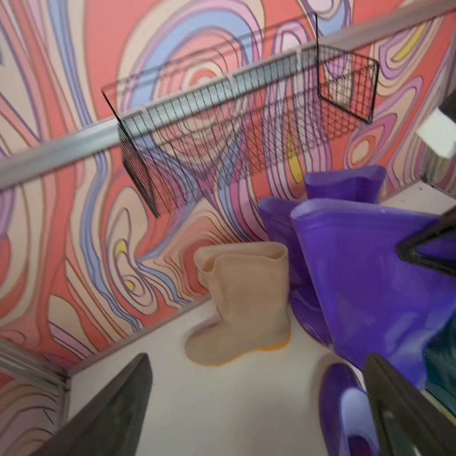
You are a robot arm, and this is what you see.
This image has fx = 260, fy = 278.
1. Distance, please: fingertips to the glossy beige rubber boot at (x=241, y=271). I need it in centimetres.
Estimated at 33.1 centimetres.
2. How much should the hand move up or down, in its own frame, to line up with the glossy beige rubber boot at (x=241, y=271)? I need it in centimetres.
It's 16.9 centimetres down.
